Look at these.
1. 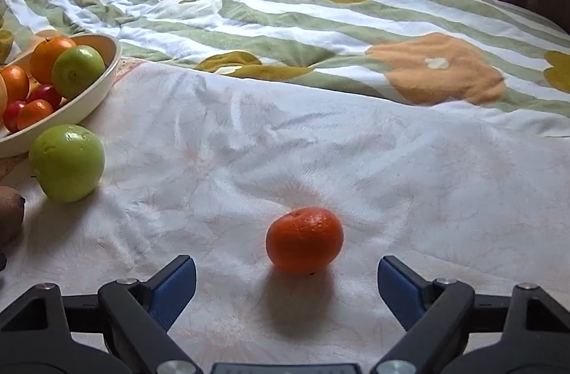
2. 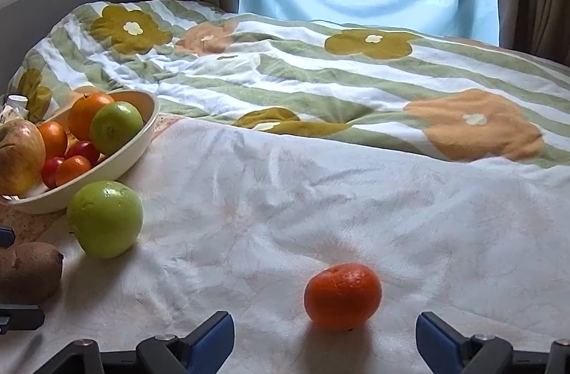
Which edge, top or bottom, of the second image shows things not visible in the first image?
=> top
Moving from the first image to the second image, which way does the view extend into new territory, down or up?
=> up
